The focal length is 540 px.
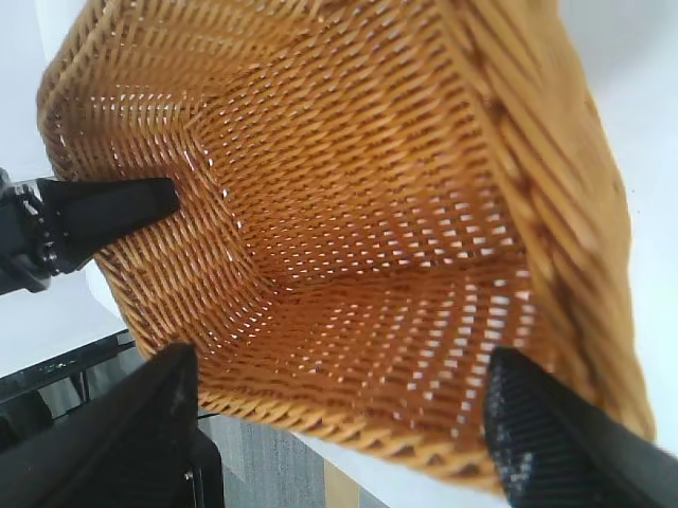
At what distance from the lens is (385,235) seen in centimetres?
28.9

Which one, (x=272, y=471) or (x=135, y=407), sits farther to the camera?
(x=272, y=471)

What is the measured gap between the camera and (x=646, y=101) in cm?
23.0

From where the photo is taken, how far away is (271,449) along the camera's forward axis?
5.829 ft

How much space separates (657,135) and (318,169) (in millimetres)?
165

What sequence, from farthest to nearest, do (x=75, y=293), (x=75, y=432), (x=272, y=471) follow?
(x=272, y=471) → (x=75, y=293) → (x=75, y=432)

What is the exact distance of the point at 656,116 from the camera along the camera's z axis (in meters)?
0.229

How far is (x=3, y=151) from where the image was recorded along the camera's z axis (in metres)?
0.733

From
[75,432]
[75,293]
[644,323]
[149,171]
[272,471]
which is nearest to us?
[75,432]

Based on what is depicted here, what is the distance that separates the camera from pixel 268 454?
1.799m

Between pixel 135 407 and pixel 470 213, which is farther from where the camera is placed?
pixel 470 213

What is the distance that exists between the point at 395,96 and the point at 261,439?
173.8 cm

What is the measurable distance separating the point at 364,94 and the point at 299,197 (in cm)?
7.7

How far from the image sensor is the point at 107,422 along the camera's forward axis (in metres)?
0.084

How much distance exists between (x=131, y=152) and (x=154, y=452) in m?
0.262

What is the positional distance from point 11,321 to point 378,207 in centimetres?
73.0

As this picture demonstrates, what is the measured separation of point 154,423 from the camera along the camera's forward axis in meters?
0.096

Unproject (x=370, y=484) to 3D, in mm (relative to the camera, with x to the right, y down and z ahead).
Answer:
(21, 185, 418)

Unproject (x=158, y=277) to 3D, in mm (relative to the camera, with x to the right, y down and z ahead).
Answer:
(-109, 21, 323)

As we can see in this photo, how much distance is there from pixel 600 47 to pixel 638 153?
49mm

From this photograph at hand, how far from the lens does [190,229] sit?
13.44 inches

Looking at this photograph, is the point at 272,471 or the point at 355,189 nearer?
the point at 355,189

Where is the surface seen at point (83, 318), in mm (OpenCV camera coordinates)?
(-409, 120, 864)
